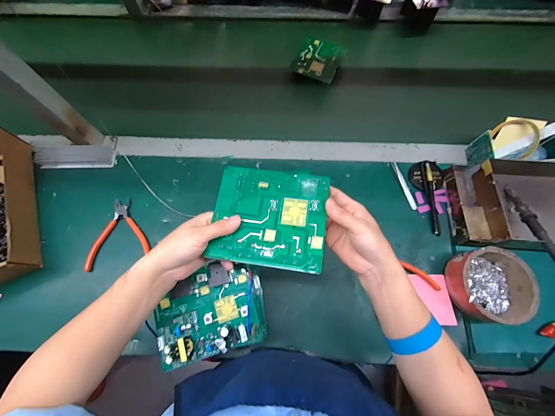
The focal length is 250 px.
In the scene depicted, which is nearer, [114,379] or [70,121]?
[70,121]

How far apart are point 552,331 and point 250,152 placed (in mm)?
652

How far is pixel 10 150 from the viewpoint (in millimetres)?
505

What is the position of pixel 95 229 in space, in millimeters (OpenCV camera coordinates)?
(-360, 42, 493)

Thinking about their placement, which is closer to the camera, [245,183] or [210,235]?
[210,235]

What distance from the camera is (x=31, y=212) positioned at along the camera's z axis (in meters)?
0.486

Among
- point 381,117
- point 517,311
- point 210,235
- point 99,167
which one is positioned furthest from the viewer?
point 381,117

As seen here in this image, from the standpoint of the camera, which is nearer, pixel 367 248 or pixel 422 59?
pixel 367 248

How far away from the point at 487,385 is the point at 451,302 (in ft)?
2.519

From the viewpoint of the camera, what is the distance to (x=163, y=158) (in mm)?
550

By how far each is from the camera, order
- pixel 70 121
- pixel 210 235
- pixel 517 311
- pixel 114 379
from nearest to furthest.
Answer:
pixel 210 235
pixel 517 311
pixel 70 121
pixel 114 379

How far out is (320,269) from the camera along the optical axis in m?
0.266

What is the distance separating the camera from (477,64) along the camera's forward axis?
2.171 ft

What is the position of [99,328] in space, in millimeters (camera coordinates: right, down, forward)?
(-178, 121, 248)

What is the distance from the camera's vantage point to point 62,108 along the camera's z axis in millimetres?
461

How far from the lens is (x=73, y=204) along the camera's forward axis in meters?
0.516

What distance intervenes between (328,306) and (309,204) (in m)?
0.257

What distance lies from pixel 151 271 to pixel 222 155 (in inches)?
13.86

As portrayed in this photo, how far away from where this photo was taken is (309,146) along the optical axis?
1.838ft

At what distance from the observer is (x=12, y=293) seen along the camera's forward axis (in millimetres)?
459

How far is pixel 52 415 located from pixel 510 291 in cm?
67.4

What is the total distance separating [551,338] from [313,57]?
0.743m

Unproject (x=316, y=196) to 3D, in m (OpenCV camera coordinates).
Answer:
(0.046, -0.014, 0.294)
